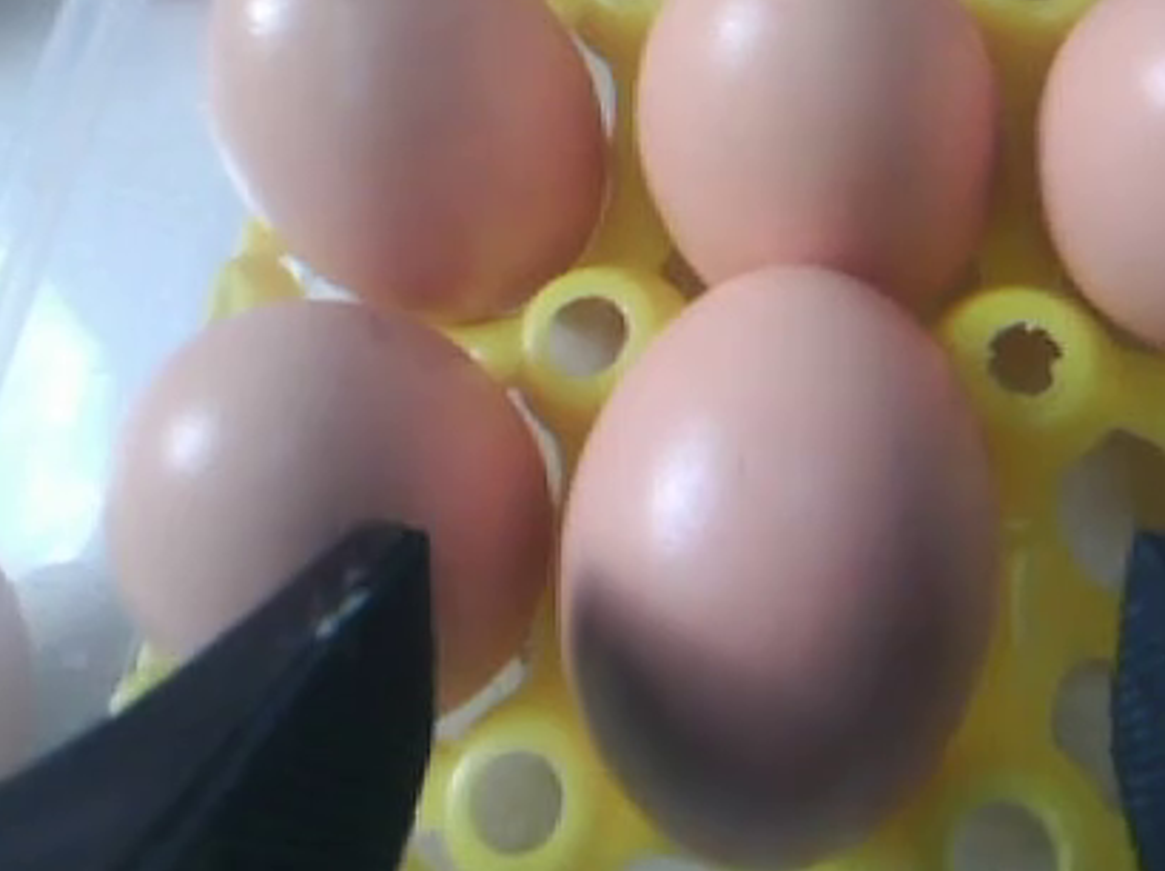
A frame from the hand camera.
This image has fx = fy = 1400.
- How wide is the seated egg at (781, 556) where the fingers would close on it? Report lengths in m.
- 0.039 metres
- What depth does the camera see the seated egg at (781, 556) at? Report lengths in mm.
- 113 millimetres
